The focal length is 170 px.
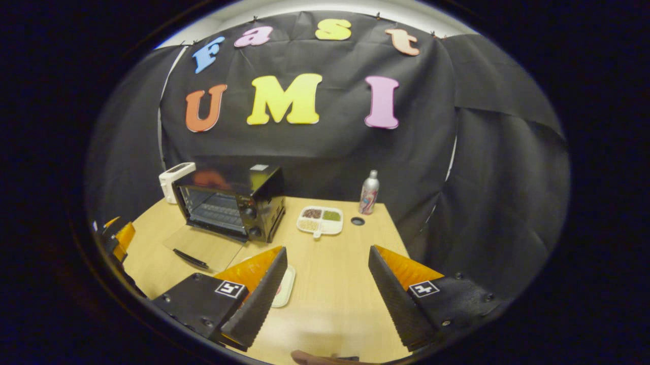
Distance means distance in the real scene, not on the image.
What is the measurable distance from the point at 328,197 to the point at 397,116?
0.57 m

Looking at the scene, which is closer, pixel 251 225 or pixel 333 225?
pixel 251 225

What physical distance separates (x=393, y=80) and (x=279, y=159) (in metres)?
0.71

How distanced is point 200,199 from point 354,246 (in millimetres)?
621

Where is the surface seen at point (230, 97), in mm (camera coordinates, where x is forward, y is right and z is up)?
(595, -473, 502)

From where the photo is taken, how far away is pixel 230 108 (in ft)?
2.04

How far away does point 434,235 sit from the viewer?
31.08 inches

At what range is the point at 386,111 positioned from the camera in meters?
0.65

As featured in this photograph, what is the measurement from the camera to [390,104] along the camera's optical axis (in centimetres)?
62.9

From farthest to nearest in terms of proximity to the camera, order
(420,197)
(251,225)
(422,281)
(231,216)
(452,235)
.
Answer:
(420,197) > (452,235) > (231,216) > (251,225) > (422,281)

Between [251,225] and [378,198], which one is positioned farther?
[378,198]

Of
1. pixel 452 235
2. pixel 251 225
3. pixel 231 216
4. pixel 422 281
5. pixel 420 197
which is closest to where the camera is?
pixel 422 281

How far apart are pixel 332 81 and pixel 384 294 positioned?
0.80m

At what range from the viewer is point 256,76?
56.0 centimetres

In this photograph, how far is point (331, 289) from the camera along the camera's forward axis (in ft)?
1.04

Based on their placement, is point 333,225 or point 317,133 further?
point 317,133

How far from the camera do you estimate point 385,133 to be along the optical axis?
0.69 meters

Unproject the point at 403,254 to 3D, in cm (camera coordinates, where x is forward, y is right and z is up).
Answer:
(43.6, 24.7, -24.7)

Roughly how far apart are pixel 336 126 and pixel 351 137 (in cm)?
8.8

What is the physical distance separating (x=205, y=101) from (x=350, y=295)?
111.0cm

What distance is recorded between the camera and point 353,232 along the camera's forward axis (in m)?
0.54

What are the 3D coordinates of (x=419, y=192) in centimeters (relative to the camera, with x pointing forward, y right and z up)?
(82.2, 53.1, -4.5)

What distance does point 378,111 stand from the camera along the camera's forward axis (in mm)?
649
